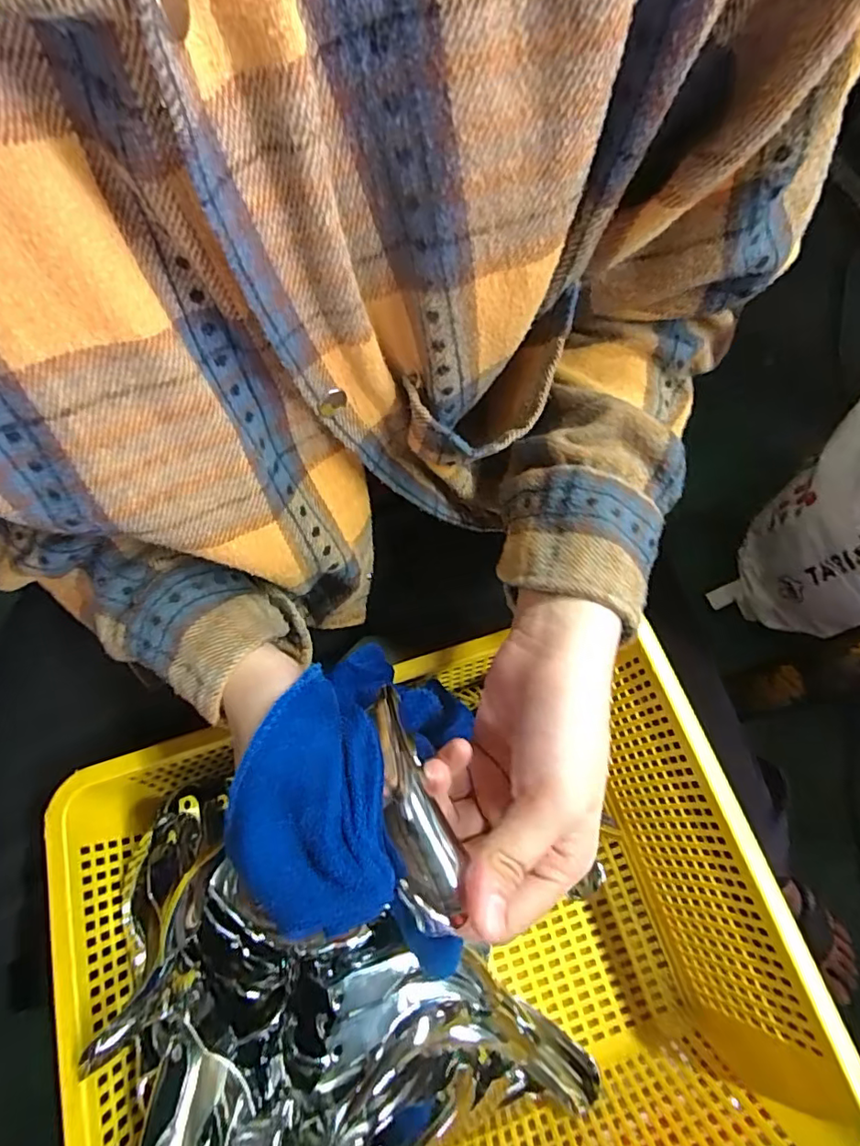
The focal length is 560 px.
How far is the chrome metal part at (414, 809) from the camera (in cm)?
24.8
